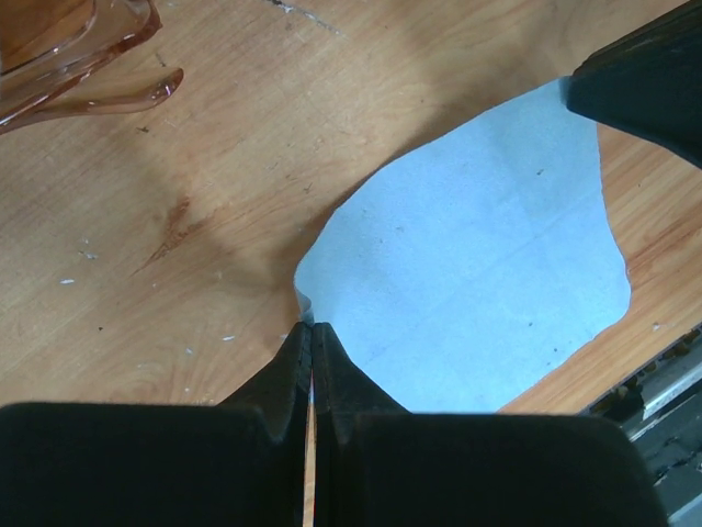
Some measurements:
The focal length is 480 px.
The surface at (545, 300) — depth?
Depth: 20.8 cm.

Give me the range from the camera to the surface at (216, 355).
Close to 16.5 cm.

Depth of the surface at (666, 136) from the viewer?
12.5 cm.

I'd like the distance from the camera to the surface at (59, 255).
Its depth is about 13.3 cm.

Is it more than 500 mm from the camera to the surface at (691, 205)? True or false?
false

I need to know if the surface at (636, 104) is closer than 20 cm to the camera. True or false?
true

